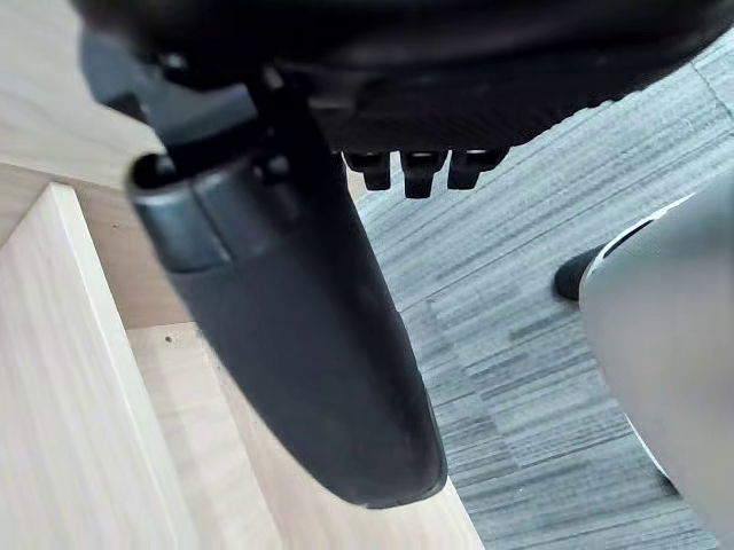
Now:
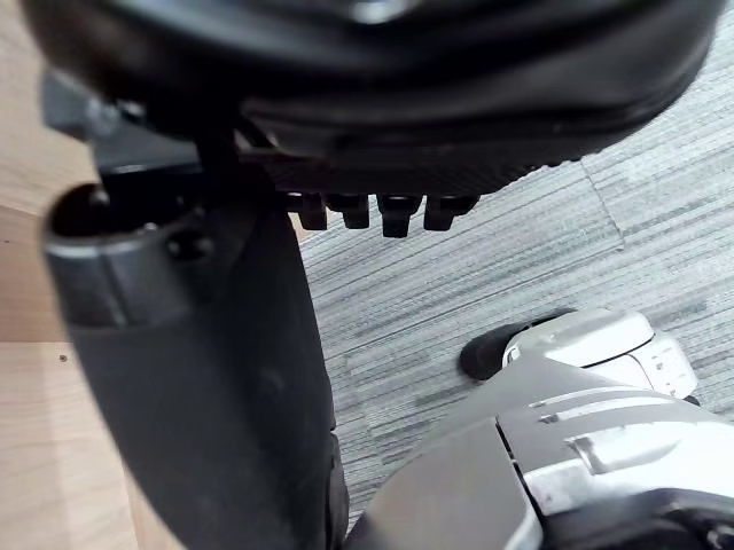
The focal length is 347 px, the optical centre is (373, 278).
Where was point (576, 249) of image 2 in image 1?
[680, 142]
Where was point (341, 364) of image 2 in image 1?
[424, 310]
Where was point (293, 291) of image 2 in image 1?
on the gripper
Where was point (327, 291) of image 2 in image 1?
[399, 240]
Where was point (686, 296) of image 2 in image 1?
out of view
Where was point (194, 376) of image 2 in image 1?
on the gripper
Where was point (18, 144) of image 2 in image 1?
hidden
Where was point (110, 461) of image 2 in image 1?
[227, 424]
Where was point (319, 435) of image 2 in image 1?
on the gripper
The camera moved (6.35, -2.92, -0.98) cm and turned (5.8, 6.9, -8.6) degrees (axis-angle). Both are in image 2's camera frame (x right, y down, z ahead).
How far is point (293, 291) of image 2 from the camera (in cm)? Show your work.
Match in image 1: it moves with the camera, so can't triangulate
Depth ~ 6.7 cm
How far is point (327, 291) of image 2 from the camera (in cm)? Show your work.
Match in image 1: (399, 240)
Lens distortion: small
Corrected for the turn = (399, 240) rotated by (-5.8, -6.9, 8.6) degrees = (360, 276)
Shift in x = 360 - 327 = 33 px
Pixels from centre = 360 - 373 = -13 px
Depth = (focal length * move right - pixels from centre * move ahead) / shift = (347 * 6.35 - (-13) * (-0.98)) / 33 = (2203.45 - 12.74) / 33 = 2190.71 / 33 = 66.4 cm
